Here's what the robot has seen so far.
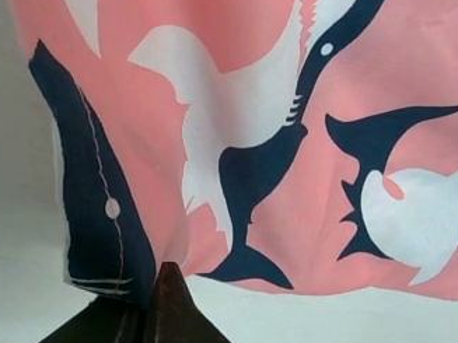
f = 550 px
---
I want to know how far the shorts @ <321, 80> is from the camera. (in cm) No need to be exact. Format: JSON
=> {"estimate_cm": 19}
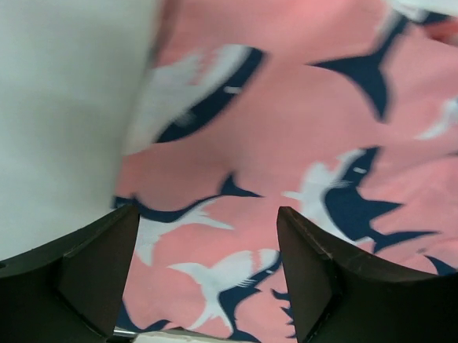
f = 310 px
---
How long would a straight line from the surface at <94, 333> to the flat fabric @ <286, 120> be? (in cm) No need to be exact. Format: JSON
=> {"estimate_cm": 15}
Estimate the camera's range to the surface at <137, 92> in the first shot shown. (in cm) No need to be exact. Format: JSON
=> {"estimate_cm": 16}
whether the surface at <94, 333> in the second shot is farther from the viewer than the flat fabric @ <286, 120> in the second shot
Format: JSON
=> {"estimate": false}
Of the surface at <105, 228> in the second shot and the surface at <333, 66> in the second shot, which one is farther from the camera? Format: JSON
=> {"estimate": "surface at <333, 66> in the second shot"}
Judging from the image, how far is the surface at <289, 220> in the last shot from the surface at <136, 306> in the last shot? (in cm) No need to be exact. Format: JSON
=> {"estimate_cm": 25}
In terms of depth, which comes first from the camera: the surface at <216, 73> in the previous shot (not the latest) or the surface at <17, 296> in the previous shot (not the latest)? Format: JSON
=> {"estimate": "surface at <216, 73> in the previous shot (not the latest)"}
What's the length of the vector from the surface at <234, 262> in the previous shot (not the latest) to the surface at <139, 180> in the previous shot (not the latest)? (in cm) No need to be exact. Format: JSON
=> {"estimate_cm": 8}
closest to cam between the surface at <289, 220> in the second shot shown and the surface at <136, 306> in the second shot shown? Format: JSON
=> {"estimate": "surface at <289, 220> in the second shot shown"}
